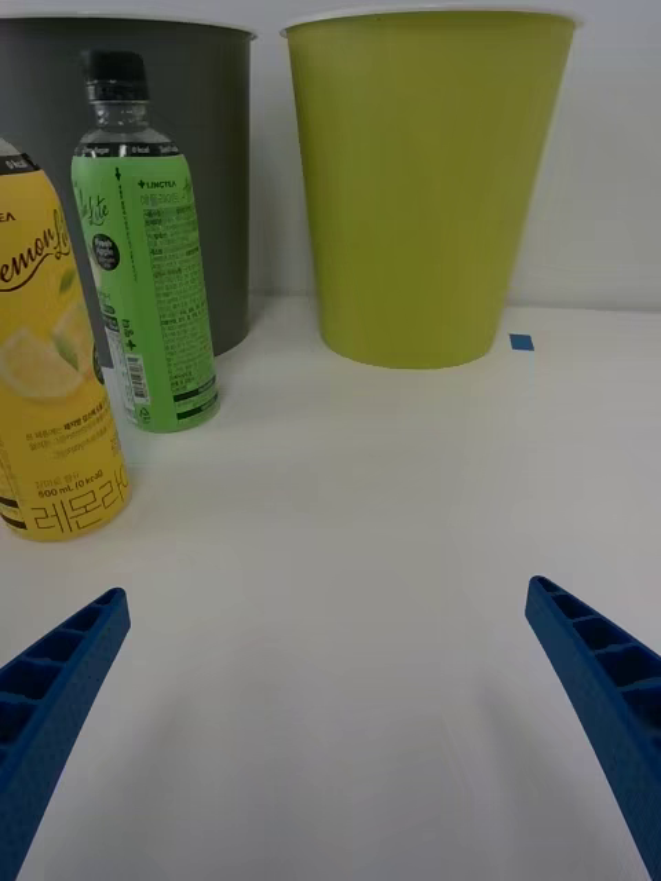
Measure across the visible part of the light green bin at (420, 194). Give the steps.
Real size: about 22.8 cm
Edge pixels: (431, 11), (431, 368)
Apparent size = 368 - 11 = 357 px
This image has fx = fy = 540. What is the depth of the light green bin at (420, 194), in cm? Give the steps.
Depth = focal length * real size / apparent size = 540 * 22.8 / 357 = 34.5 cm
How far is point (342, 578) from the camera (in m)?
0.245
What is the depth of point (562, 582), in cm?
24.2
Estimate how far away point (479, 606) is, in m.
0.232
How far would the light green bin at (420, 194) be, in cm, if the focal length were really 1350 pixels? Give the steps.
Depth = focal length * real size / apparent size = 1350 * 22.8 / 357 = 86.2 cm
